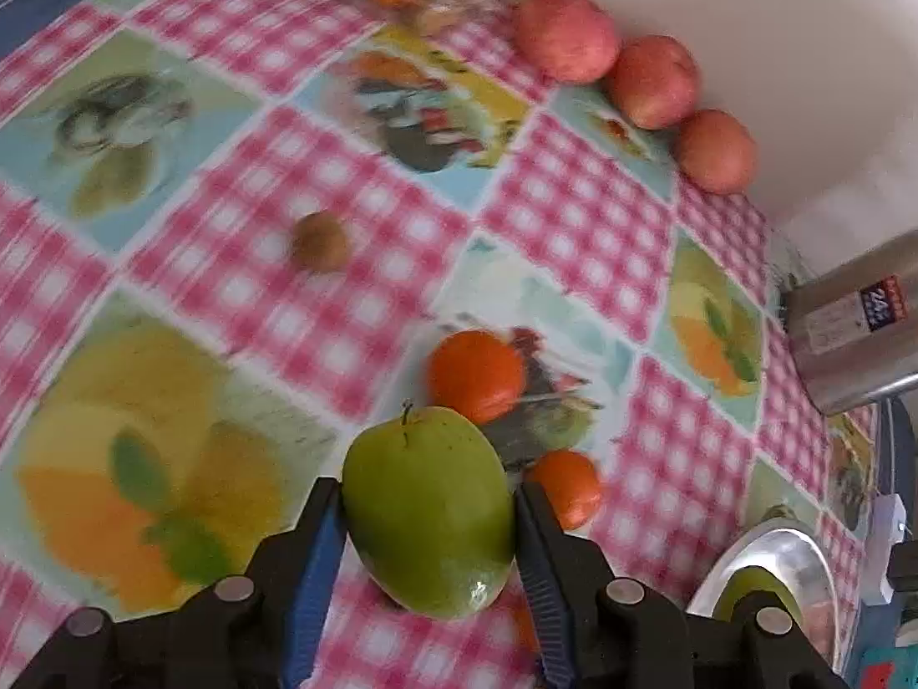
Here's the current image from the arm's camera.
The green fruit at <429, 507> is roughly 3.8cm across.
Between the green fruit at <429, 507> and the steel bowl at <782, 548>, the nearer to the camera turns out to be the green fruit.
